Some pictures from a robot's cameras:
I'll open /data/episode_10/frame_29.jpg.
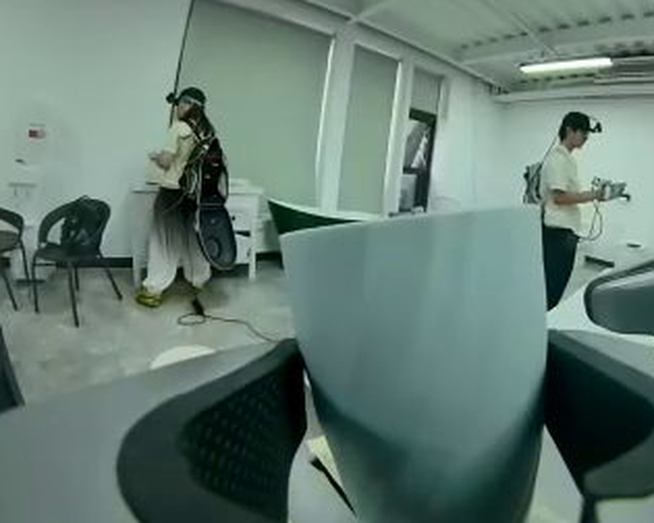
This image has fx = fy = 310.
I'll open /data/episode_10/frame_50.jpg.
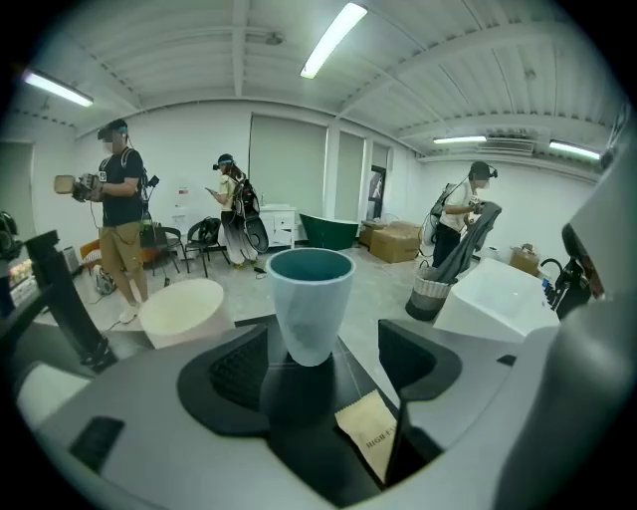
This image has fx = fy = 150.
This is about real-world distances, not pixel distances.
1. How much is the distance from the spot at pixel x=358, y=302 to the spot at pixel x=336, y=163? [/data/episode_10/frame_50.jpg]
Roughly 2.76 metres.
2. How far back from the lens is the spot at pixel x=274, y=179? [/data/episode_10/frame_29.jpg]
Roughly 3.27 metres.
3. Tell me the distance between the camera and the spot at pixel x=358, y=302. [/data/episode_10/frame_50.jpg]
Roughly 1.41 metres.
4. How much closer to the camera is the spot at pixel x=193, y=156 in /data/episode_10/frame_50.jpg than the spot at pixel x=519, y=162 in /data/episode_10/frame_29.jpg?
2.38 metres.
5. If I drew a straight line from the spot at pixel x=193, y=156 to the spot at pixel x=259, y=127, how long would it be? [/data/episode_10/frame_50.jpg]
Roughly 1.26 metres.
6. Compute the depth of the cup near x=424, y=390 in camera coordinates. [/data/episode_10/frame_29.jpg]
Roughly 0.07 metres.
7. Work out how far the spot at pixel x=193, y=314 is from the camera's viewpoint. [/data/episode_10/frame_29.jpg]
Roughly 2.16 metres.
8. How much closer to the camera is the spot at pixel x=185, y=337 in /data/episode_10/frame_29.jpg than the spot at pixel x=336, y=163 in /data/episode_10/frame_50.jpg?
0.96 metres.
